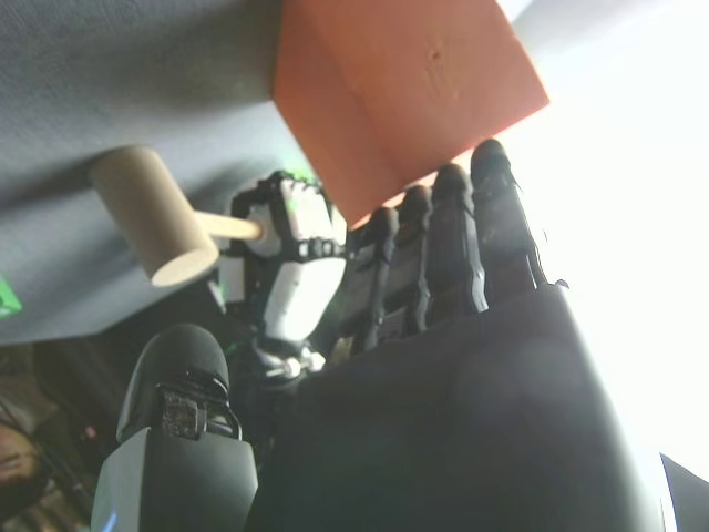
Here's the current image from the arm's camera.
Input: Need depth of the point at (x=396, y=136) from the camera.
[1] 17.2 centimeters
[2] 49.8 centimeters
[3] 29.2 centimeters
Output: 1
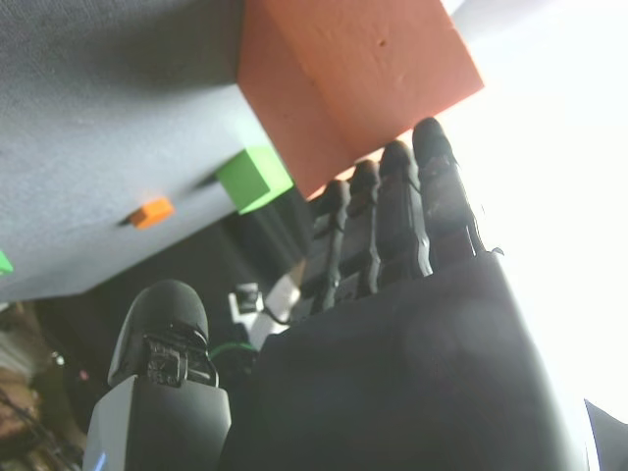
Input: Need depth of the point at (x=349, y=17) from the camera.
[1] 30.6 centimeters
[2] 17.0 centimeters
[3] 55.1 centimeters
Output: 2
